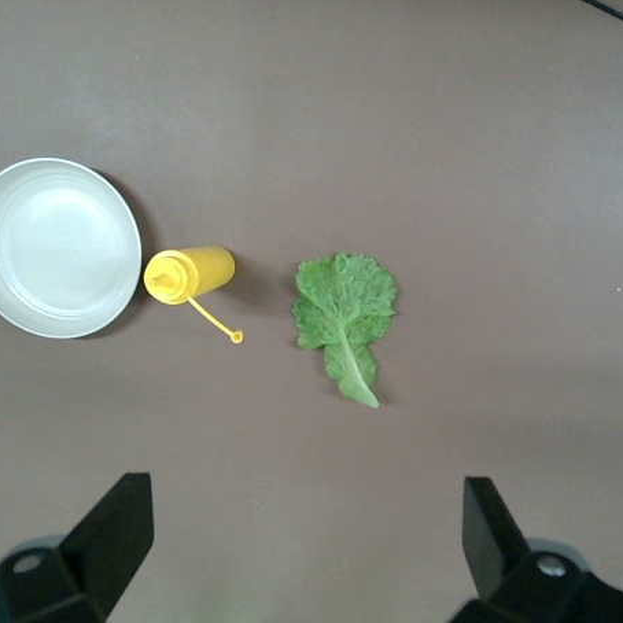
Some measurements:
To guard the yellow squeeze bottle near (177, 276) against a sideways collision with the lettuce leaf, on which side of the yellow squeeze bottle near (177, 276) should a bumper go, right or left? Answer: Right.
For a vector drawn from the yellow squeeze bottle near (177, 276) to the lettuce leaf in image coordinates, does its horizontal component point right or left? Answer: Right.
